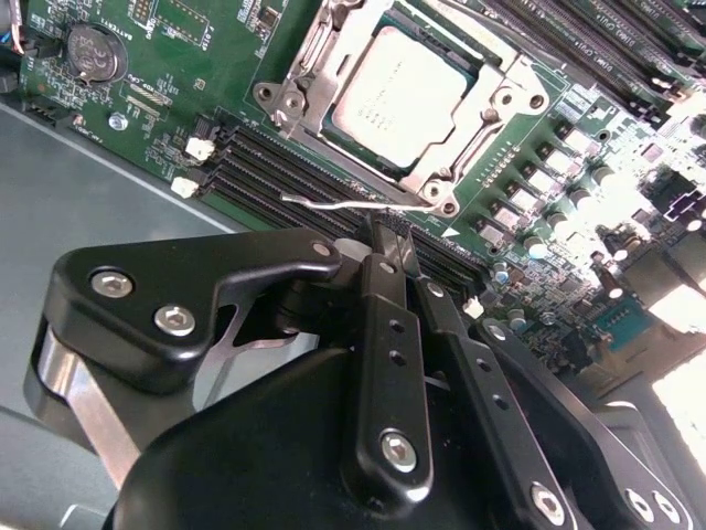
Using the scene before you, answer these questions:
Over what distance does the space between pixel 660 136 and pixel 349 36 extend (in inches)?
5.12

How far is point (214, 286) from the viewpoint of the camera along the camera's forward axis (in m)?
0.083

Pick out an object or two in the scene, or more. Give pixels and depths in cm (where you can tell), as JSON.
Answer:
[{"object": "thin wire locking lever", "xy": [332, 207]}, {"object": "cpu cover", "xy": [311, 78], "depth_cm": 17.1}]

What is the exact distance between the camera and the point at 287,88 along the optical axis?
17.3 centimetres

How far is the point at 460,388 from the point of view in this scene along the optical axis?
86mm

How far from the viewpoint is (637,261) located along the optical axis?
204 mm

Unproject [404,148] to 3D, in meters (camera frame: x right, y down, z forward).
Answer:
(0.021, -0.047, 0.179)

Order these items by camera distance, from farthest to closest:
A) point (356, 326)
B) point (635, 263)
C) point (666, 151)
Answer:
1. point (635, 263)
2. point (666, 151)
3. point (356, 326)

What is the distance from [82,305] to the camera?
0.066m

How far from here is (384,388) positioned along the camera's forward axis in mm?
74

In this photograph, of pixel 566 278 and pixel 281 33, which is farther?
pixel 566 278

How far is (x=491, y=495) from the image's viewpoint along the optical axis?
0.067m

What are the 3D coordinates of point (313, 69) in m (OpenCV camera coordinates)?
(-0.015, -0.075, 0.168)

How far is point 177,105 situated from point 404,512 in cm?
18.3

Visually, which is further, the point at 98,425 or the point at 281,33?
the point at 281,33

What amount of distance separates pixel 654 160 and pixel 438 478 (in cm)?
17.4

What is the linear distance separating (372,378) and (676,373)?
18.3 cm

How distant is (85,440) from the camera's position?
0.248ft
